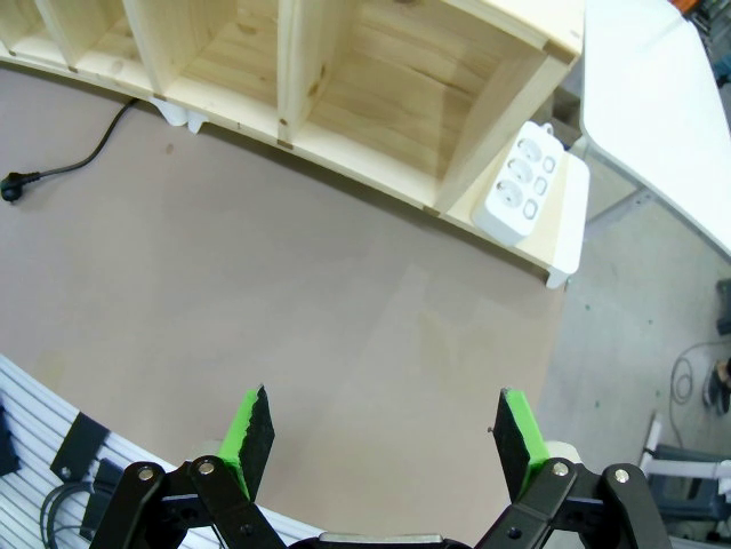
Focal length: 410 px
which of the spot at pixel (465, 236) and the spot at pixel (192, 251) does the camera see from farther away
Use a full sentence.
=> From the camera's viewpoint, the farther of the spot at pixel (465, 236) and the spot at pixel (192, 251) is the spot at pixel (465, 236).
What's the z-distance of the spot at pixel (588, 422) from the camera? Use inches. Use a full sentence.
=> The spot at pixel (588, 422) sits 58 inches from the camera.
Along the viewing direction, how far away is the spot at pixel (30, 444)? Use inches. Use a full sentence.
=> The spot at pixel (30, 444) has a depth from the camera of 19 inches.
I'd like the distance from the camera to the spot at pixel (374, 36). Use inches. Use a full sentence.
=> The spot at pixel (374, 36) appears at a camera distance of 19 inches.
So how far away from us is the spot at pixel (377, 430) in this picture? Use inches. Use a full sentence.
=> The range from the camera to the spot at pixel (377, 430) is 18 inches.
